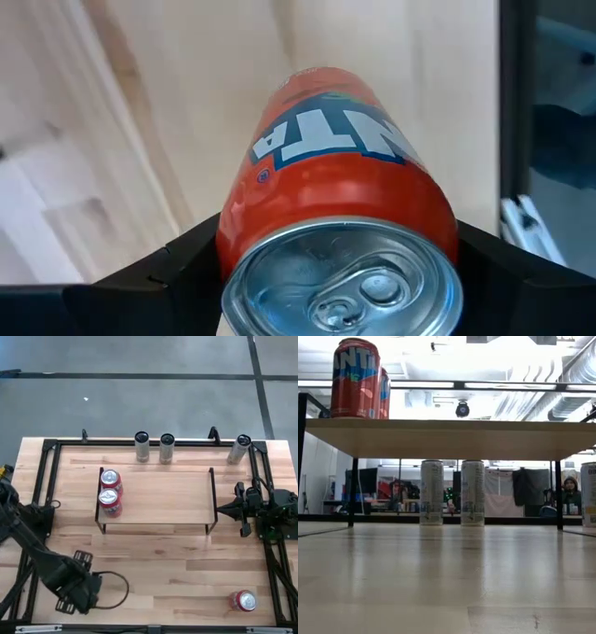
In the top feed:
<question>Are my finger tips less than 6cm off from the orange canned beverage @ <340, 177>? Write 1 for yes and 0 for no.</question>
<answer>1</answer>
